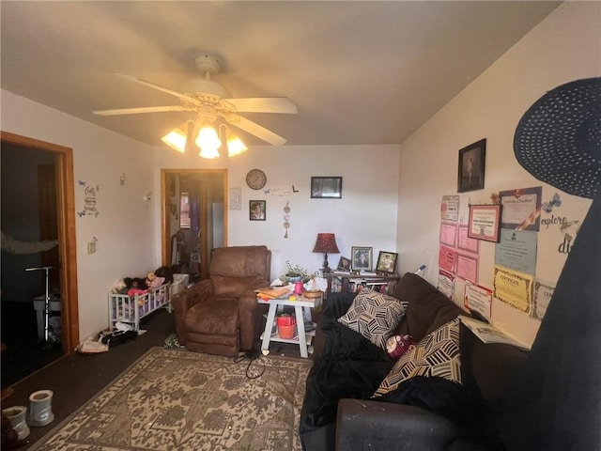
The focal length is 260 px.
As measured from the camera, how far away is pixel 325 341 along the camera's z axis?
1963 mm

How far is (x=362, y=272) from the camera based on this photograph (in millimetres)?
3252

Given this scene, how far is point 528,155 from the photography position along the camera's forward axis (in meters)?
0.61

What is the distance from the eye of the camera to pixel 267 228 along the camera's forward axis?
3559 mm

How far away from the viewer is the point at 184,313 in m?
2.53

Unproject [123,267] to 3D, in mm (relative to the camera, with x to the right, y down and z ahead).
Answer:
(-2162, 510, 3148)

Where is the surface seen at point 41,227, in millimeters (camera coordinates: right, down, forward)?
(-3066, 28, 3055)

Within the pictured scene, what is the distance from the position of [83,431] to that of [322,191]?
303 cm

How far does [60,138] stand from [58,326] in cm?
190

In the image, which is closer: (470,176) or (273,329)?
(470,176)

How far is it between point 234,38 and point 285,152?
2.19 meters

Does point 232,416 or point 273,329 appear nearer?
point 232,416

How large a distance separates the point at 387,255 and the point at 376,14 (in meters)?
2.62

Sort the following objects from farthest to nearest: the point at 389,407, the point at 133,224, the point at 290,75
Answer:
the point at 133,224 > the point at 290,75 > the point at 389,407

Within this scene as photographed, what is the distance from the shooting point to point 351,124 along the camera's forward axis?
2.58m

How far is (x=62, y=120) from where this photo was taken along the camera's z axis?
93.0 inches

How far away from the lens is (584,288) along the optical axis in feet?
1.78

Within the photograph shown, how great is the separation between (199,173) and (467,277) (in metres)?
3.35

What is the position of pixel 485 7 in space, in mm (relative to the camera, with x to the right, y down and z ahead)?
(769, -910, 1074)

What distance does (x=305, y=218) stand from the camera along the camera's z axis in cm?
349

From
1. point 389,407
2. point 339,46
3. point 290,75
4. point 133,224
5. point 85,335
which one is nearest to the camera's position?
point 389,407

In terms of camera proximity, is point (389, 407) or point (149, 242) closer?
point (389, 407)

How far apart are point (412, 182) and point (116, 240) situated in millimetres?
3454
